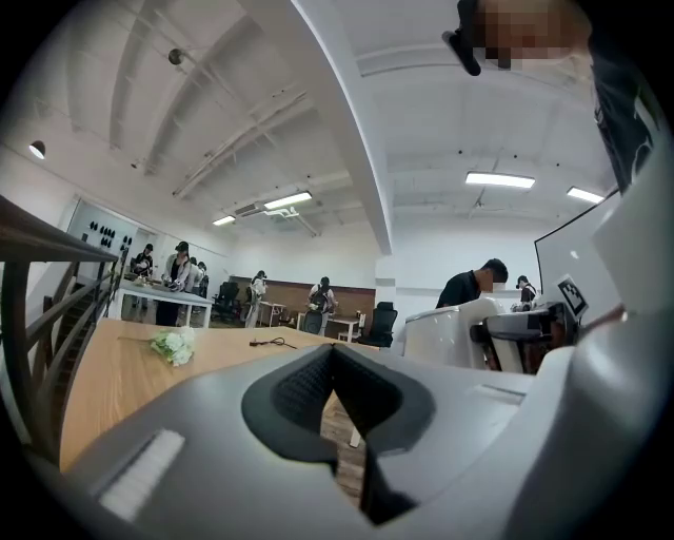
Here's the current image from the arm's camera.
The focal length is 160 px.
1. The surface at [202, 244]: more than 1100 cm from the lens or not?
no
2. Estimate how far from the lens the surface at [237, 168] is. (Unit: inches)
115.3
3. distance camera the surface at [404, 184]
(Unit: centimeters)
288.2
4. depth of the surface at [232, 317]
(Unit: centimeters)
425.8
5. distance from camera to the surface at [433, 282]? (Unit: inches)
125.5
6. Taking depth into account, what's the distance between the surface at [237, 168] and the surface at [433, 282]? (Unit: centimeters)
509.4
